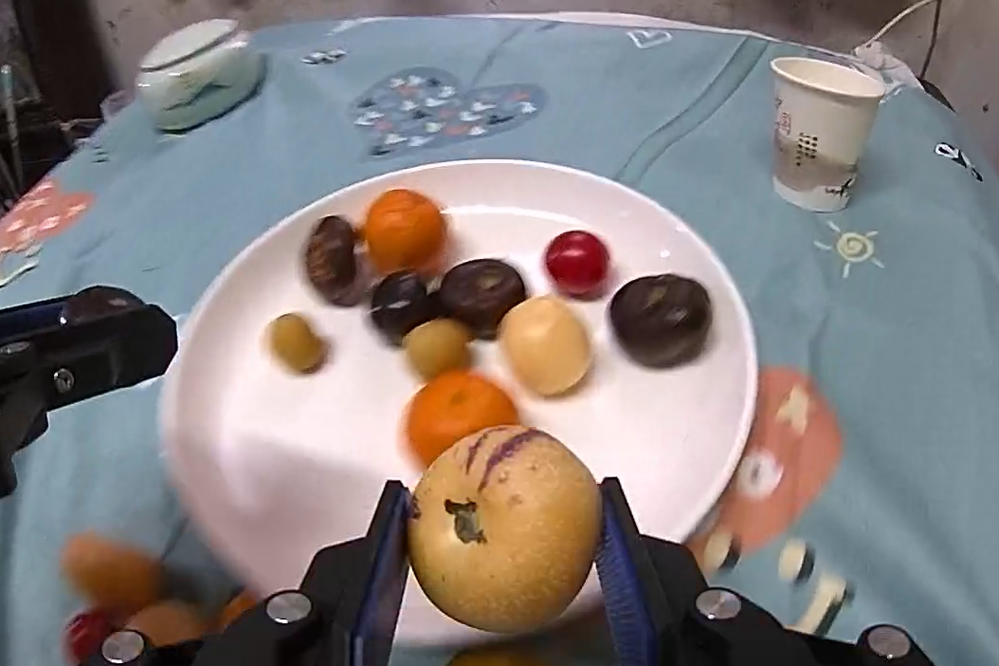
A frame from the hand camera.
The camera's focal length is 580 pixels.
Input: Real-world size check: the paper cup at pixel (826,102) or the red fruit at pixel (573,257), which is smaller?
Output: red fruit
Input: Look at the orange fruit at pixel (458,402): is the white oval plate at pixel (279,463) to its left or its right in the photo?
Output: left
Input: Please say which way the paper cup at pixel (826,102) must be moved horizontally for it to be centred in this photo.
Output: left
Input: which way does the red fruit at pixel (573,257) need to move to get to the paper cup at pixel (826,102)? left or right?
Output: right
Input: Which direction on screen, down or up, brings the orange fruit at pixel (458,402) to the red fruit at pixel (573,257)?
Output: up
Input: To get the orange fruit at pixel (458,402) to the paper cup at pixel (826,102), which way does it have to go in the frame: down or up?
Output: up
